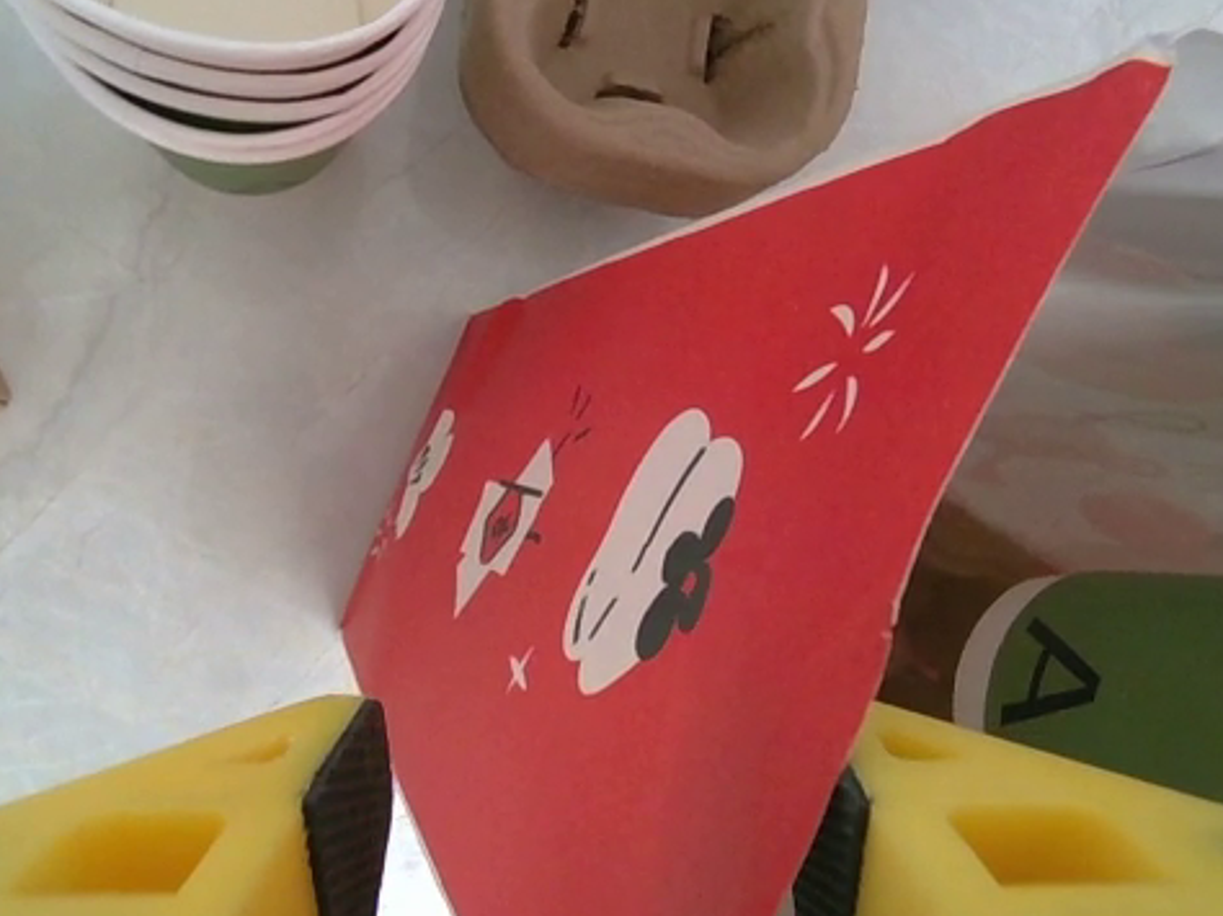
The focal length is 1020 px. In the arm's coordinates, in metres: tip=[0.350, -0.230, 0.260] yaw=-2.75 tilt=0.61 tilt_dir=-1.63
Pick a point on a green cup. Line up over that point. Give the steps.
Green cup: at (1108, 682)
Where the gripper would land: (356, 542)
Gap right in the picture ≈ 0.127 m
Gap up in the picture ≈ -0.017 m
Picture right, in the arm's axes = (cos(yaw), sin(yaw)) = (cos(-2.75), sin(-2.75)) = (-0.924, -0.382)
Picture up, in the arm's axes = (-sin(yaw), cos(yaw)) = (0.382, -0.924)
Move = gap right · picture right + gap up · picture up = 0.127 · (-0.924, -0.382) + (-0.017) · (0.382, -0.924) = (-0.124, -0.033) m
Target = tip + move = (0.350, -0.230) + (-0.124, -0.033) = (0.226, -0.263) m
Length of the move = √((-0.124)² + (-0.033)²) = 0.128 m
Lined up before moving (within 0.02 m)? 0.128 ≥ 0.02, so no
